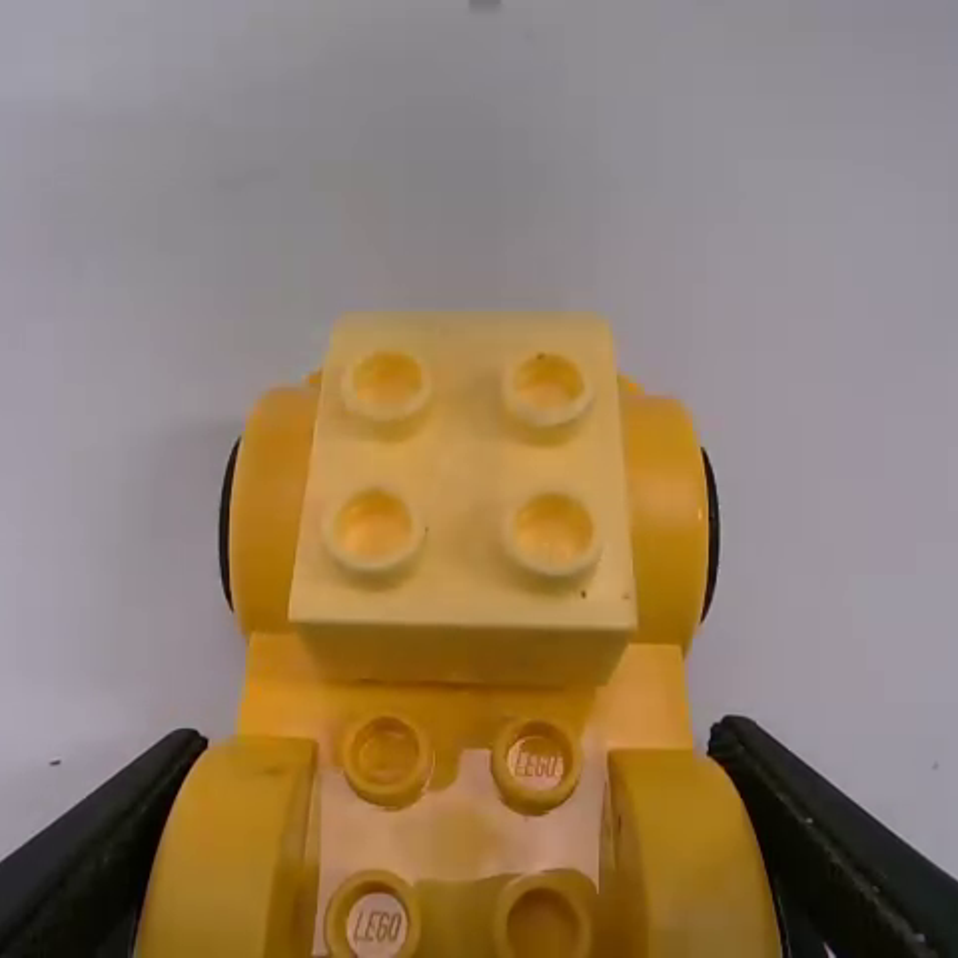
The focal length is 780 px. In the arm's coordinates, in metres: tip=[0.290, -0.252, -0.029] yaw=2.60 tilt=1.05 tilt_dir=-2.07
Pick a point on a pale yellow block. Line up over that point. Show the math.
Pale yellow block: at (458, 458)
Spot straight below the gripper: (458, 769)
Offset right in the picture ≈ 0.003 m
Offset up in the picture ≈ 0.023 m
Picture right, in the arm's axes = (cos(yaw), sin(yaw)) = (cos(2.60), sin(2.60)) = (-0.857, 0.516)
Picture up, in the arm's axes = (-sin(yaw), cos(yaw)) = (-0.516, -0.857)
Move = offset right × picture right + offset up × picture up = 0.003 × (-0.857, 0.516) + 0.023 × (-0.516, -0.857) = (-0.014, -0.018) m
New position = tip + move = (0.290, -0.252) + (-0.014, -0.018) = (0.276, -0.270) m
Distance to move = √((-0.014)² + (-0.018)²) = 0.023 m
Lined up already (within 0.02 m)? 0.023 ≥ 0.02, so no
